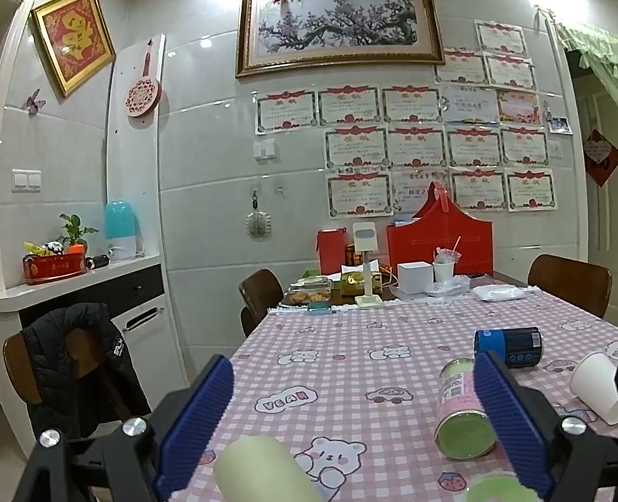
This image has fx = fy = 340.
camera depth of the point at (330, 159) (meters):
1.416
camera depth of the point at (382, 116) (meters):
1.366
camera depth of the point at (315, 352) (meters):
0.634
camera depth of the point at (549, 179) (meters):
1.281
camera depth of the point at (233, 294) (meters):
1.538
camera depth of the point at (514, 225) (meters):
1.331
